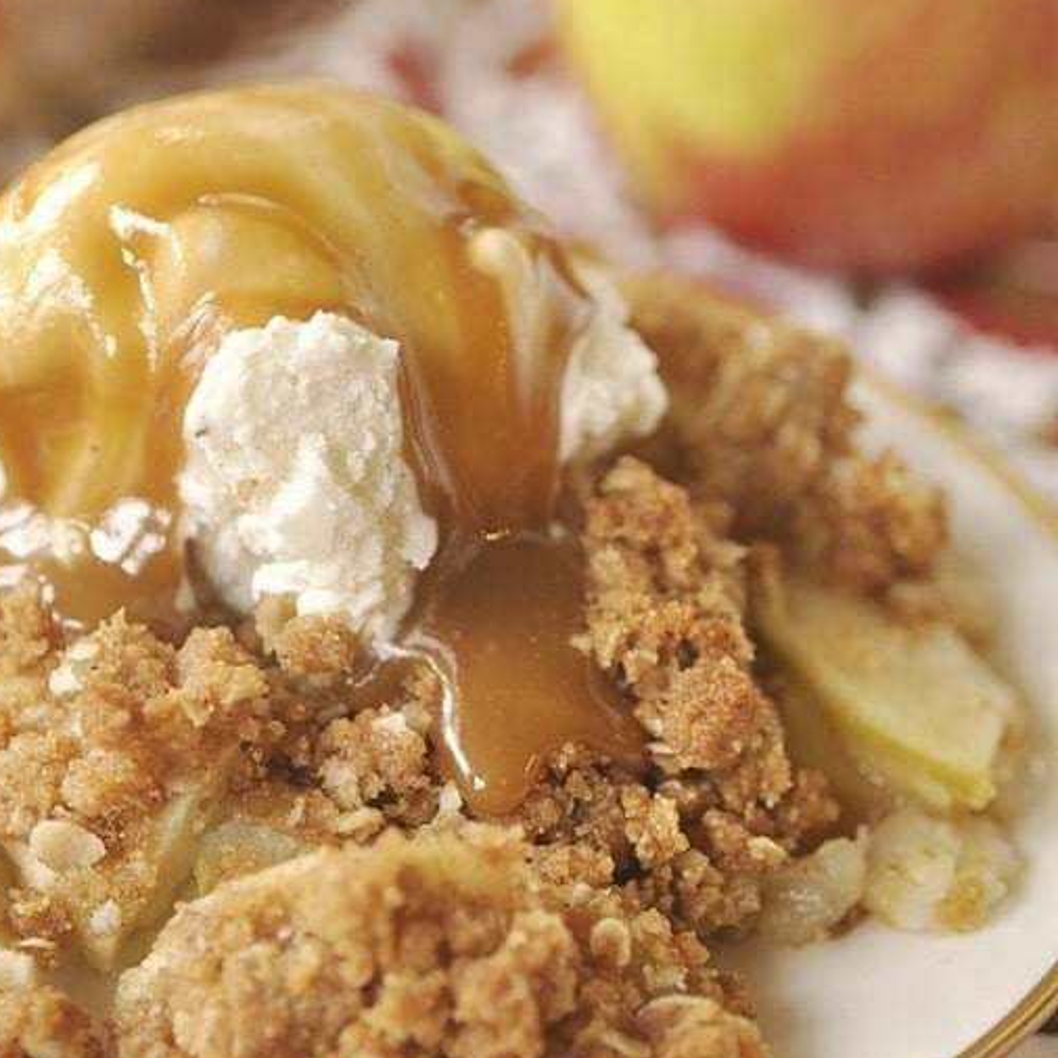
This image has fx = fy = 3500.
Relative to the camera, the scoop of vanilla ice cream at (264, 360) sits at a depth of 30 centimetres.
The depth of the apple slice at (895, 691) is 32 centimetres.
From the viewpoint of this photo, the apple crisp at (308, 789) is 30 centimetres away.
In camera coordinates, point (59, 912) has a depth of 29 centimetres.
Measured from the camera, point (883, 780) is 31 centimetres away.
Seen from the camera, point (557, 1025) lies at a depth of 28 centimetres.
